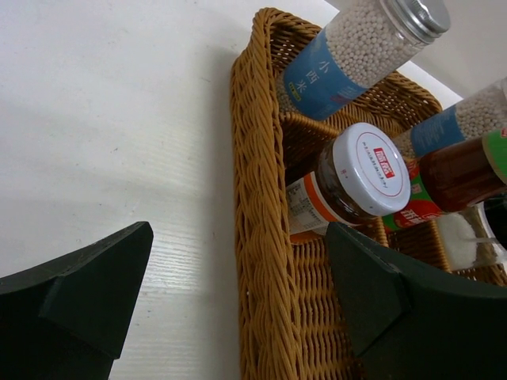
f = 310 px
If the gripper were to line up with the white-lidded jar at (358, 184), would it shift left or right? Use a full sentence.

To bring the tool in line with the white-lidded jar at (358, 184), nudge it right.

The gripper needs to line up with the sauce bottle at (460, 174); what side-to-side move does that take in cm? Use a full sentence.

The left/right gap between the gripper fingers and the sauce bottle at (460, 174) measures 15.9cm right.

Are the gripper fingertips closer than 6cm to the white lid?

no

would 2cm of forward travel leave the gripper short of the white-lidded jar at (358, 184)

yes

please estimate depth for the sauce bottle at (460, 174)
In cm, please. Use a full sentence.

From where the picture was taken, the sauce bottle at (460, 174) is about 22.2cm away.

